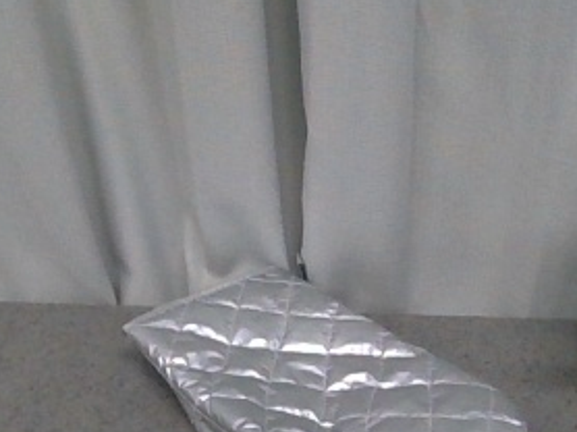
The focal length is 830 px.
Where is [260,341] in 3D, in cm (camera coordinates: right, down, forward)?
(-2.0, 8.9, 58.1)

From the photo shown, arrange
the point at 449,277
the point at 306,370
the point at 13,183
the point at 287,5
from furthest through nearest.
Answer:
the point at 449,277 → the point at 13,183 → the point at 287,5 → the point at 306,370

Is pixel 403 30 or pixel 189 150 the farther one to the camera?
pixel 189 150

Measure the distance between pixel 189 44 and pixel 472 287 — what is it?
29.6cm

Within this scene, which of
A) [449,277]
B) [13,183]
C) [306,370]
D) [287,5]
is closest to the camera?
[306,370]

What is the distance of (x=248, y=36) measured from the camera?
58.1 cm

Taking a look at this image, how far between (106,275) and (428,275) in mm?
263

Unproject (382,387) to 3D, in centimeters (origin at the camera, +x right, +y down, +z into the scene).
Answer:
(6.1, 11.1, 53.1)

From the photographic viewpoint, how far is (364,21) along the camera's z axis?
0.567 m

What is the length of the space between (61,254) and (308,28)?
26.5 centimetres

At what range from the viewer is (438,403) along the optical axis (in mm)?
504

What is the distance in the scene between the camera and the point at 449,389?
1.698 feet

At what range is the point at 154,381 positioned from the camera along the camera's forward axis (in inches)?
23.20

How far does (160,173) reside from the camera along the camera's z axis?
2.131 feet

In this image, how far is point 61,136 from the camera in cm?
62.0

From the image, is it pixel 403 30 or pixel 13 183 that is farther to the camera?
pixel 13 183

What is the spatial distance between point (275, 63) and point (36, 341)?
0.903 ft

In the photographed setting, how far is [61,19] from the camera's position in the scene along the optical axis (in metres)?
0.596

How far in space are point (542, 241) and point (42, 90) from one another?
0.394 m

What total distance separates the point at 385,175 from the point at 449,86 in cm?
7.7

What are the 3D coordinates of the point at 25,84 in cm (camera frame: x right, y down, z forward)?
(-18.7, -9.2, 60.2)

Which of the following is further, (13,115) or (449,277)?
(449,277)

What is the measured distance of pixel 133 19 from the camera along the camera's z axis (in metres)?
0.601
